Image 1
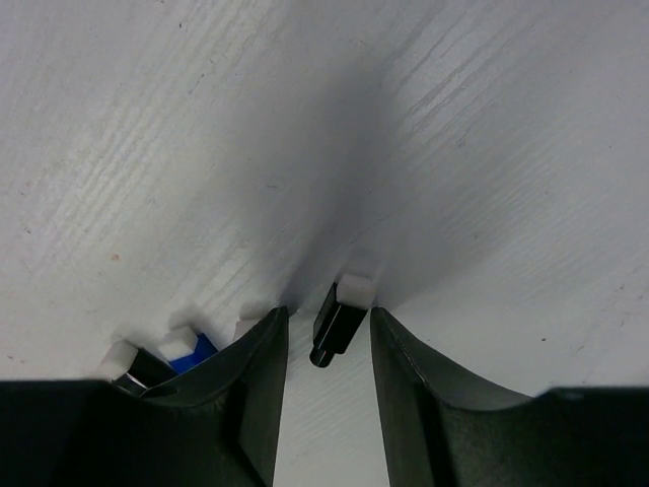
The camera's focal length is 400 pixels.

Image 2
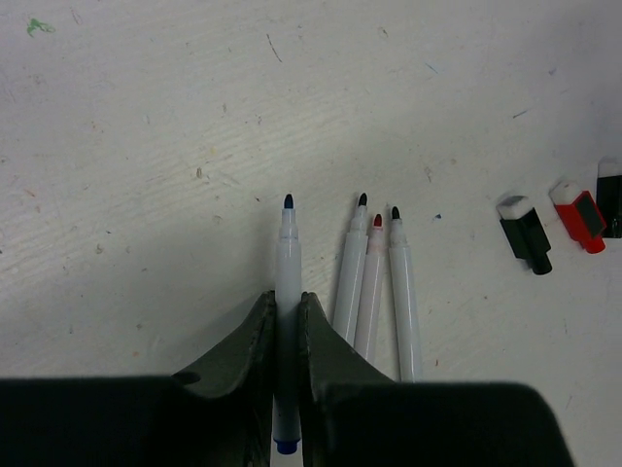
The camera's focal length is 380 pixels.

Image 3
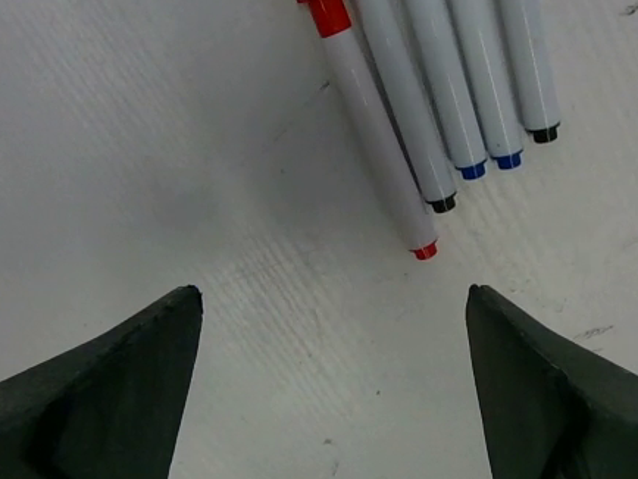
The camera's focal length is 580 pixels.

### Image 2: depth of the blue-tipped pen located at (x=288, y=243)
13.2 centimetres

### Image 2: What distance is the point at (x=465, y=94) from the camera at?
17.9 centimetres

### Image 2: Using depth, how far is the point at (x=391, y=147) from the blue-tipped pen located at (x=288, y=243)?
6.9 centimetres

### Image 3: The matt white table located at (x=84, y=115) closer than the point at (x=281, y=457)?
yes

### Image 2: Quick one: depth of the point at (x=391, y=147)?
16.7 centimetres

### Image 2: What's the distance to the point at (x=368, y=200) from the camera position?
16.5 centimetres

